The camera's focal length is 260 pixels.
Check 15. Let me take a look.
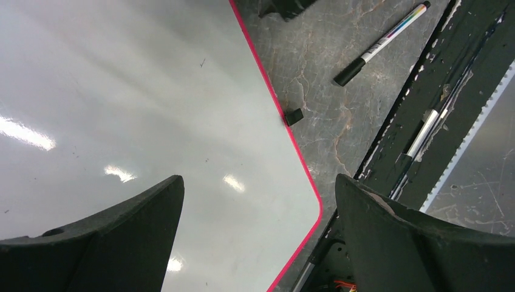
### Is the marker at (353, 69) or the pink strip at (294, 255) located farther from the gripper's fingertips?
the pink strip

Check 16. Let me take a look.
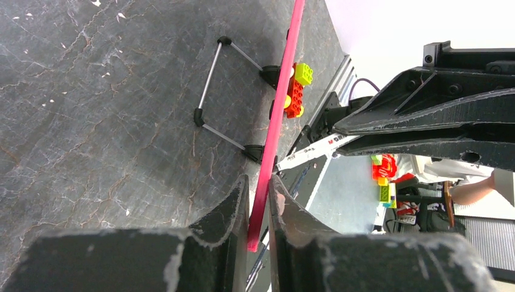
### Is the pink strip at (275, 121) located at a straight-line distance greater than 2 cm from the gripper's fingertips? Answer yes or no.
yes

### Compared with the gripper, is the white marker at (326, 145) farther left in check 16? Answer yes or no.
no

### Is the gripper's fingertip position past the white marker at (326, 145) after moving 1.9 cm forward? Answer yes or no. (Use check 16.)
no

